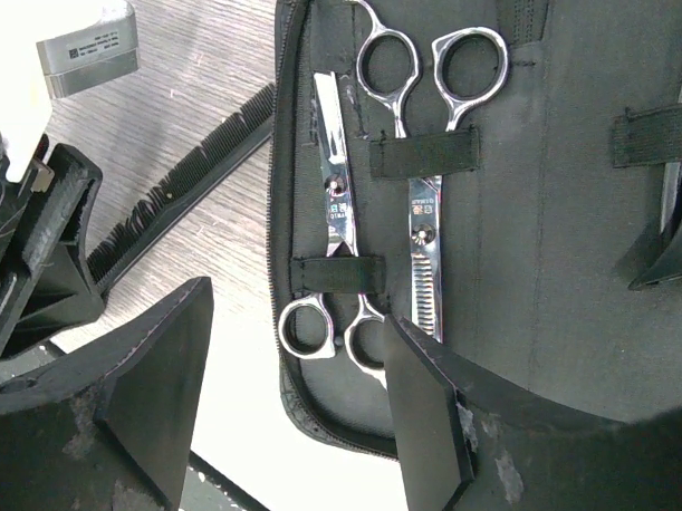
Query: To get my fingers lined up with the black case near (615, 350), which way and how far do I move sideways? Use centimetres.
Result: right by 11.0 centimetres
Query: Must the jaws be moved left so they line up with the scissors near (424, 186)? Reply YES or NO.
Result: NO
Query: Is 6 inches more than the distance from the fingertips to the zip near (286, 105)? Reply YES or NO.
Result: YES
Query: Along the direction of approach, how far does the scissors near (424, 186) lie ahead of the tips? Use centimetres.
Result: 5.9 centimetres
